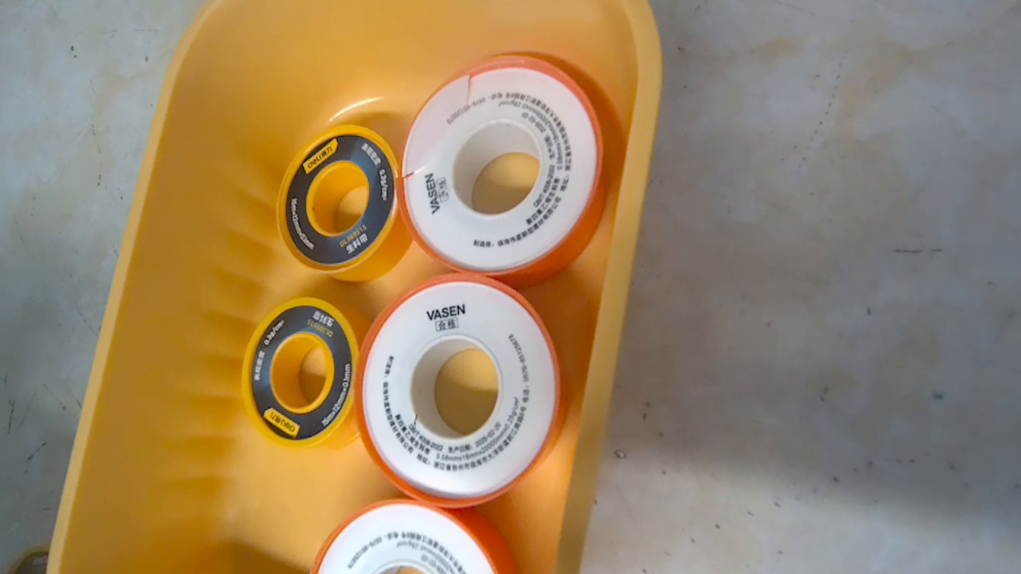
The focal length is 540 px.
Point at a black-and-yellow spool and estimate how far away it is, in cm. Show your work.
Pixel: (347, 236)
Edge pixels: (326, 132), (354, 280)
Apparent size = √((354 - 326)² + (280 - 132)²) = 151 px
Actual size ≈ 5.8 cm
Depth = focal length × actual size / apparent size = 540 × 5.8 / 151 = 20.7 cm
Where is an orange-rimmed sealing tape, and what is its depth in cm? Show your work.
Pixel: (454, 467)
Edge pixels: (358, 390), (561, 390)
Apparent size = 561 - 358 = 203 px
Actual size ≈ 6.9 cm
Depth = focal length × actual size / apparent size = 540 × 6.9 / 203 = 18.4 cm
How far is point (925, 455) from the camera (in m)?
0.156
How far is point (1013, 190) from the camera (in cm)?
15.7
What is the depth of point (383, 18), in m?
0.189
